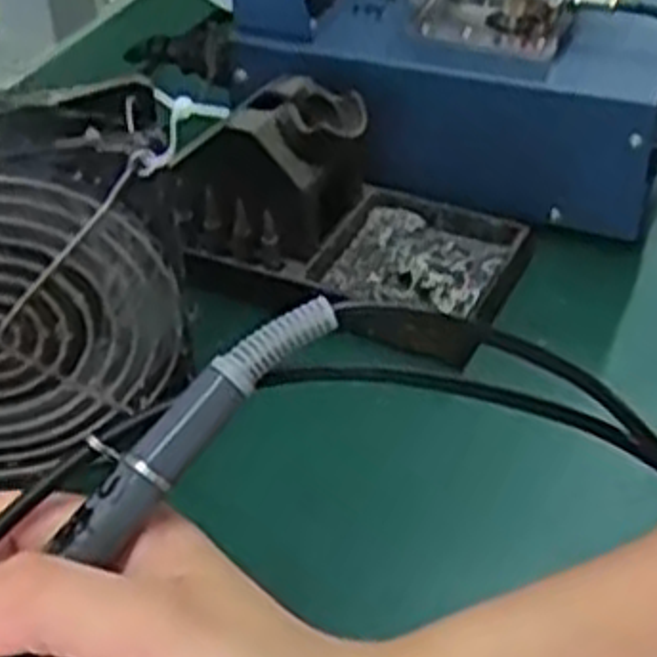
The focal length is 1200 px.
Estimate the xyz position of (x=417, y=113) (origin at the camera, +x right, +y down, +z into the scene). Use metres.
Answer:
(0.038, -0.091, 0.506)

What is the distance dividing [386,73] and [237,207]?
0.090 m

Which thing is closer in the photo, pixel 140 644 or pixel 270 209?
pixel 140 644

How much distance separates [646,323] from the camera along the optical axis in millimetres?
473

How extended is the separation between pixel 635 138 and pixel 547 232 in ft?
0.176

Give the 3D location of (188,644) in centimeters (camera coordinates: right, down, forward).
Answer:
(-3.0, 6.7, 25.9)

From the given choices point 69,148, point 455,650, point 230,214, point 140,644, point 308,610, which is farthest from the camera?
point 230,214

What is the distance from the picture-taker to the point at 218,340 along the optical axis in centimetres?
47.6

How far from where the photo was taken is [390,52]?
490 millimetres

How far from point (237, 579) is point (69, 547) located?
0.134ft

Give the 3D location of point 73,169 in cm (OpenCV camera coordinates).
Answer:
(-7.1, -4.5, 33.8)

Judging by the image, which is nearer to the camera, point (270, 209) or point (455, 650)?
point (455, 650)

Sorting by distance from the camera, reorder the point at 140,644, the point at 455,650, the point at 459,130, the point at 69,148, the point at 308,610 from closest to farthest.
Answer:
the point at 140,644, the point at 455,650, the point at 69,148, the point at 308,610, the point at 459,130

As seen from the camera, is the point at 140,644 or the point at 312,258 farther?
the point at 312,258

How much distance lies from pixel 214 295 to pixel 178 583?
0.213 metres

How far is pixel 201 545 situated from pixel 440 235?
233 mm

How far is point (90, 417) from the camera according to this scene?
388 millimetres

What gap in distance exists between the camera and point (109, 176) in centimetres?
34.4

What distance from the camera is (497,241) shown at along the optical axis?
1.595ft

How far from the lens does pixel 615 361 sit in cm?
44.6

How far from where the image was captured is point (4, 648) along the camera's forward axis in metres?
0.260

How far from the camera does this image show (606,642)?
290 mm

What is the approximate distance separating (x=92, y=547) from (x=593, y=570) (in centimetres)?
12.3
